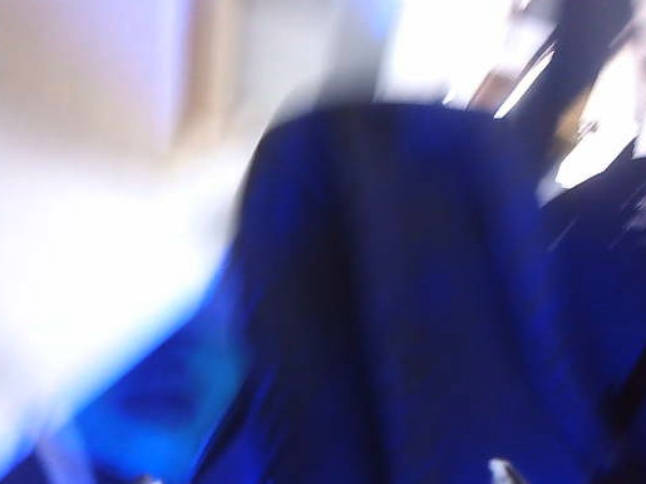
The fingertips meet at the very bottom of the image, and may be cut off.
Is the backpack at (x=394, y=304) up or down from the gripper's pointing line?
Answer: Down
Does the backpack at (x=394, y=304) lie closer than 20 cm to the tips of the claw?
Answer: No
